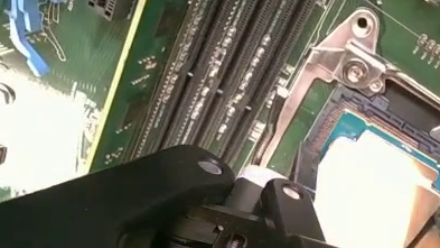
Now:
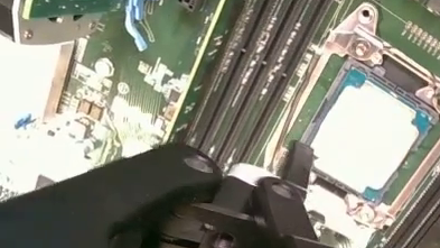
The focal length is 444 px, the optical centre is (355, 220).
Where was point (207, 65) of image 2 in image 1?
[133, 97]
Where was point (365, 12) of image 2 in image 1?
[361, 22]
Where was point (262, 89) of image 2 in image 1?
[220, 125]
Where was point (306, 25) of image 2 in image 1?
[277, 39]
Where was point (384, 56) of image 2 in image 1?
[388, 82]
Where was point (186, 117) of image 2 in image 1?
[112, 166]
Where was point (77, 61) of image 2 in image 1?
out of view
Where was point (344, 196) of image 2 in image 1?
out of view
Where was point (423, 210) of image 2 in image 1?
out of view
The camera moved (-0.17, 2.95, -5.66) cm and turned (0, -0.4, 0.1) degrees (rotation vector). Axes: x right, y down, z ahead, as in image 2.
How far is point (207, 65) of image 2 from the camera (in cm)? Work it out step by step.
Match in image 1: (133, 97)
Lens distortion: small
With the camera's turn undone = (133, 97) rotated by (0, 0.4, -0.1) degrees = (137, 98)
Disparity in x = 137 - 207 = -70 px
Pixels from centre = 137 - 355 = -218 px
Depth = (focal length * move right - pixels from centre * move ahead) / disparity = (444 * (-0.17) - (-218) * (-5.66)) / (-70) = (-75.48 - 1233.88) / (-70) = -1309.36 / (-70) = 18.7 cm
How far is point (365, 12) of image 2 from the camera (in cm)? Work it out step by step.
Match in image 1: (361, 22)
Lens distortion: small
With the camera's turn undone = (361, 22) rotated by (0, 0.4, -0.1) degrees = (364, 22)
Disparity in y = 22 - 12 = 10 px
Pixels from centre = 22 - 220 = -198 px
Depth = (focal length * move down - pixels from centre * move ahead) / disparity = (444 * 2.95 - (-198) * (-5.66)) / 10 = (1309.8 - 1120.68) / 10 = 189.12 / 10 = 18.9 cm
